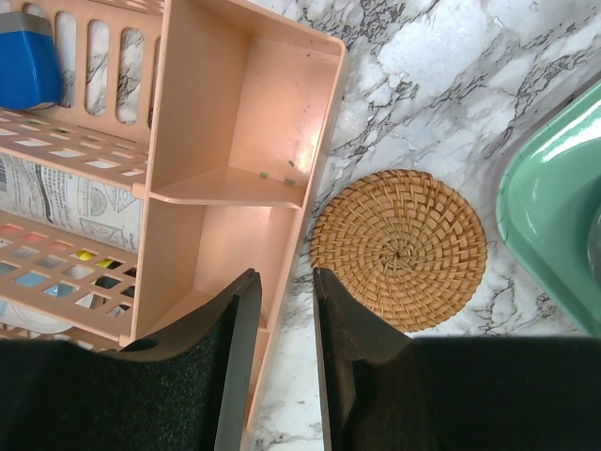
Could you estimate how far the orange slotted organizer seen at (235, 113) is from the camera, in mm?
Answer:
225 millimetres
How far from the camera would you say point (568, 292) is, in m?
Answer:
0.21 metres
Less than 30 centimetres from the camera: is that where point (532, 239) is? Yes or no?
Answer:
yes
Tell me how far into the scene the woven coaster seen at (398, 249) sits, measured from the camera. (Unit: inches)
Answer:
9 inches
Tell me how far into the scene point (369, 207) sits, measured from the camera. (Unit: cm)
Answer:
23 centimetres
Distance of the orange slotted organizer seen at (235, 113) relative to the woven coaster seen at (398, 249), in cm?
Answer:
13 centimetres
